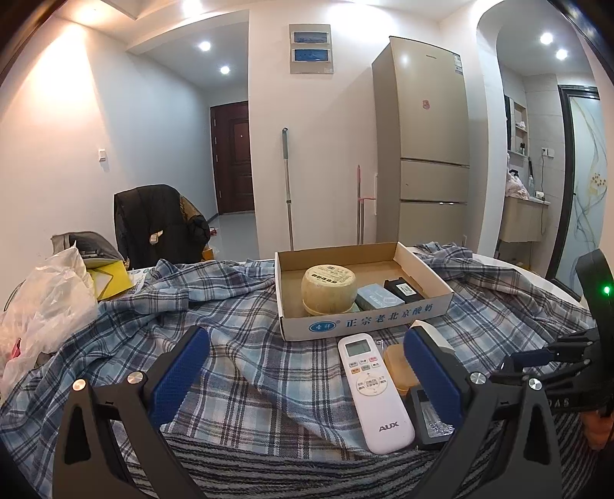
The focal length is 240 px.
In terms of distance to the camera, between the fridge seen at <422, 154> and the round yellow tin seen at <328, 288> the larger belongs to the fridge.
